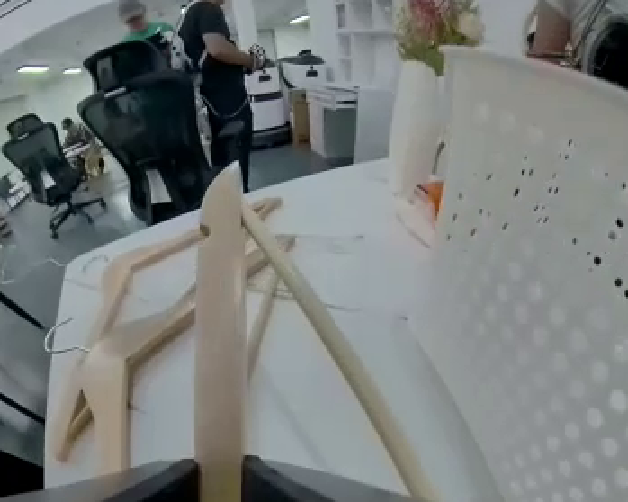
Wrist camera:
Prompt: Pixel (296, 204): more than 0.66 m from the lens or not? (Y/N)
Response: N

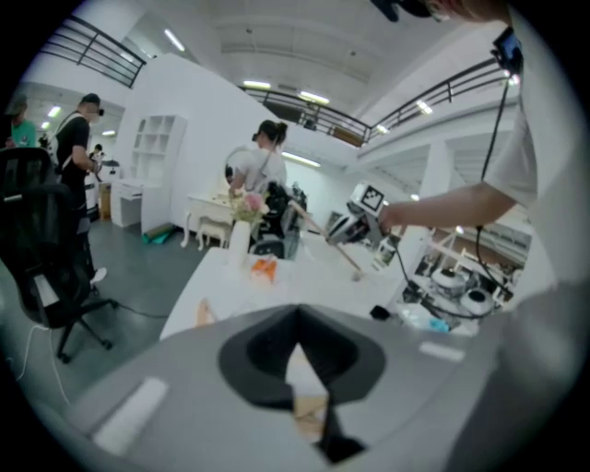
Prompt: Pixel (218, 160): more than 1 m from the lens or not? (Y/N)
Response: Y

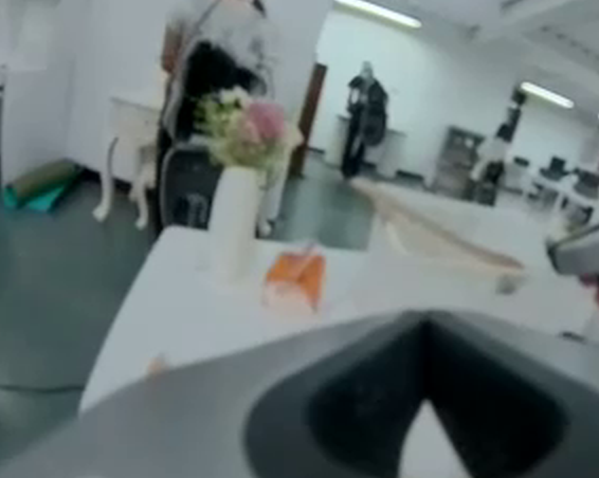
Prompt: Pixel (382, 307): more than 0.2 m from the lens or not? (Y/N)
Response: Y

